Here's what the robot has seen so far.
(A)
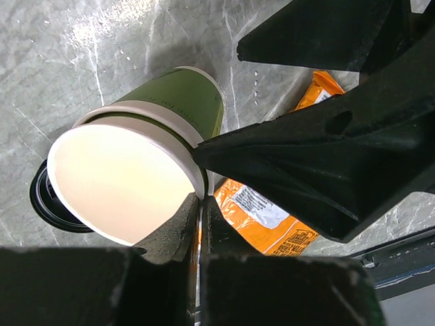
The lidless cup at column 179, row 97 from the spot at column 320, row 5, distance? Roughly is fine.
They're about 0.09 m apart.

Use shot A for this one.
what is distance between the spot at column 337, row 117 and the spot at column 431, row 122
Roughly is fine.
Looks like 0.02 m.

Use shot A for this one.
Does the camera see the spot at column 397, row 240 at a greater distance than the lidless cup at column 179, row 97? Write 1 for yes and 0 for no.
1

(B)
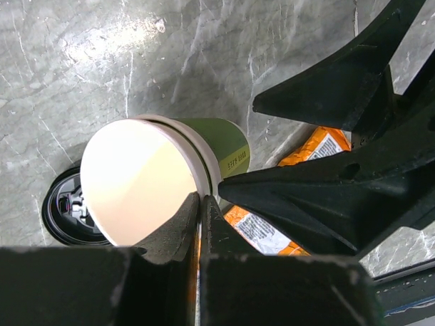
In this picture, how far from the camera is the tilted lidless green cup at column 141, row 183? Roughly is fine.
The tilted lidless green cup at column 141, row 183 sits about 0.19 m away.

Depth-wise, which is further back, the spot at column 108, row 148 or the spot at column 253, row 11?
The spot at column 253, row 11 is deeper.

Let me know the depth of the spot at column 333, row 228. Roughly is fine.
Somewhere near 0.13 m.

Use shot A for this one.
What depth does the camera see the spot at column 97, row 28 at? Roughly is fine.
The spot at column 97, row 28 sits about 0.23 m away.

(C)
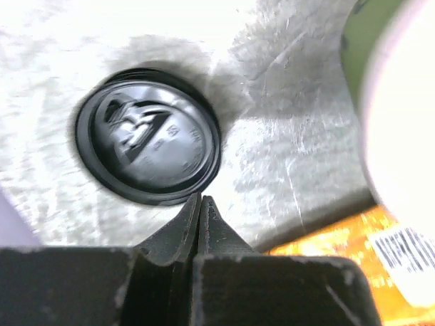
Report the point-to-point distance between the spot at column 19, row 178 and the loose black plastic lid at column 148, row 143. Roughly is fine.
Estimated: 0.17 m.

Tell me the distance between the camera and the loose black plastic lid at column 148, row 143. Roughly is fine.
Around 0.18 m.

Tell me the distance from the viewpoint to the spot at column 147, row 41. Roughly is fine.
Its depth is about 0.17 m.

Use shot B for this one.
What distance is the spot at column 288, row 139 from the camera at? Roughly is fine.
Somewhere near 0.31 m.

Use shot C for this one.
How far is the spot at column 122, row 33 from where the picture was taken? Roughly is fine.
Somewhere near 0.17 m.

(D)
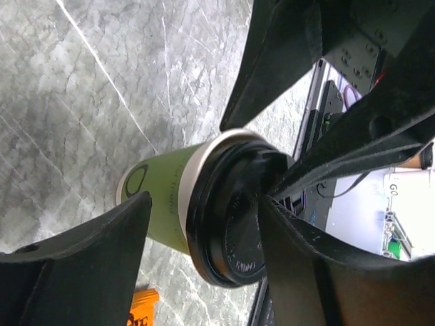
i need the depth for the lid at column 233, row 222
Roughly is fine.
Approximately 0.14 m.

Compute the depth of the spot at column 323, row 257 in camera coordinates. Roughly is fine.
Around 0.07 m.

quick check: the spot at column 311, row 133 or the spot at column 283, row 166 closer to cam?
The nearer one is the spot at column 283, row 166.

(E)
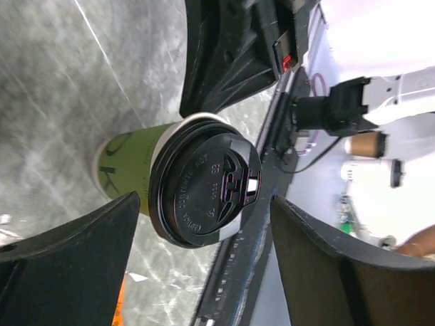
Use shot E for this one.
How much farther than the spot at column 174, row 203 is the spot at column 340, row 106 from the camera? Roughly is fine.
By about 0.29 m.

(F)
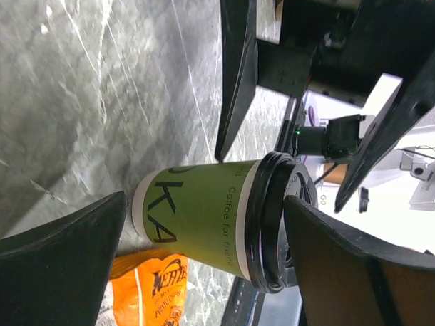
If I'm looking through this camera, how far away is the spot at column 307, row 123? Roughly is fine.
It's 0.72 m away.

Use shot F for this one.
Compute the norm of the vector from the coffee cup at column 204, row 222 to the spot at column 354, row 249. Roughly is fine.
About 0.10 m apart.

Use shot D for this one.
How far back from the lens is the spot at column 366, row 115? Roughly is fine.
0.10 m or so.

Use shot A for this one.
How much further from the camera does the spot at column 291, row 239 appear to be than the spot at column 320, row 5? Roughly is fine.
The spot at column 291, row 239 sits 0.19 m further back.

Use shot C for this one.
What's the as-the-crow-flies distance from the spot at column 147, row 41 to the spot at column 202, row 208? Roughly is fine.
Roughly 0.12 m in a straight line.

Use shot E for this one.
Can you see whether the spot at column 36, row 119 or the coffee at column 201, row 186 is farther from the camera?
My answer is the spot at column 36, row 119.

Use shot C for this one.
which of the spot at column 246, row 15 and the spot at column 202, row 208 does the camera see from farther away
The spot at column 246, row 15 is farther.

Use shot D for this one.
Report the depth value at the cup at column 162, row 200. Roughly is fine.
I'd say 0.16 m.

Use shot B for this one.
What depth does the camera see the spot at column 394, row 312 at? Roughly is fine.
Estimated at 0.48 m.

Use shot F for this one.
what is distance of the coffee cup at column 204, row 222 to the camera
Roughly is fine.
0.17 m from the camera.

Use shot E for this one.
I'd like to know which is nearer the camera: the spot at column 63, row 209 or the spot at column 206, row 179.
The spot at column 206, row 179 is closer to the camera.

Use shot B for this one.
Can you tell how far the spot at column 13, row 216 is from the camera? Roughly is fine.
0.31 m, roughly.

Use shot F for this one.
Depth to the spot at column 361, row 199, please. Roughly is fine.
Depth: 0.88 m.

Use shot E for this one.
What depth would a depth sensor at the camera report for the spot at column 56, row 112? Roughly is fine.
I'd say 0.22 m.

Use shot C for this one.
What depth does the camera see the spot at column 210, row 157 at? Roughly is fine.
I'd estimate 0.18 m.

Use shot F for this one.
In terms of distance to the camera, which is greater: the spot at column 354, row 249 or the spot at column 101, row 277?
the spot at column 101, row 277

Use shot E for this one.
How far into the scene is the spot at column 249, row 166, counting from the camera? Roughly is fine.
It's roughly 0.20 m from the lens.

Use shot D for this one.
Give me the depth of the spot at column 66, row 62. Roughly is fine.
0.20 m from the camera.

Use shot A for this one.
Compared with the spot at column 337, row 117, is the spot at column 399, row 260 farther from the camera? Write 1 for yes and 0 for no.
1

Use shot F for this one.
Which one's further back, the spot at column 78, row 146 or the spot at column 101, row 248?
I'd go with the spot at column 78, row 146.

